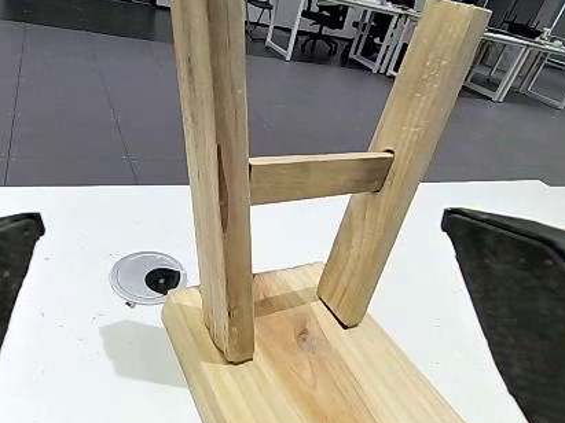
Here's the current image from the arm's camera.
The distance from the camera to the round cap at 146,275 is 12.7 in.
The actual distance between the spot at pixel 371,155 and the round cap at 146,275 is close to 7.7 in.
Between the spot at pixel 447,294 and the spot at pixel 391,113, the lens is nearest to the spot at pixel 391,113.
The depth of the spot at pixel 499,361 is 3.2 in.
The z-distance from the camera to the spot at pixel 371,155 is 9.8 in.
